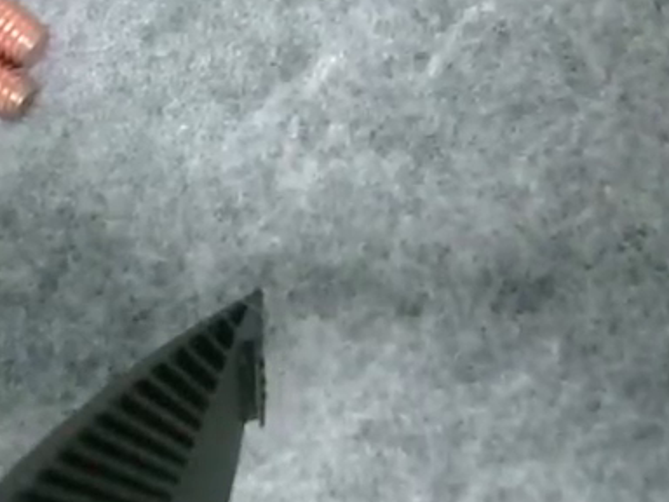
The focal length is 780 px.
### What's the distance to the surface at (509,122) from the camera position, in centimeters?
15.3

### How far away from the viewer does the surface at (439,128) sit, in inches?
6.0

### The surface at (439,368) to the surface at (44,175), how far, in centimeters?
8.2

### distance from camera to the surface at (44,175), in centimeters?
14.5

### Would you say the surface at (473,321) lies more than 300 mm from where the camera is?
No.

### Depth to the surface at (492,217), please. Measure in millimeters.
152

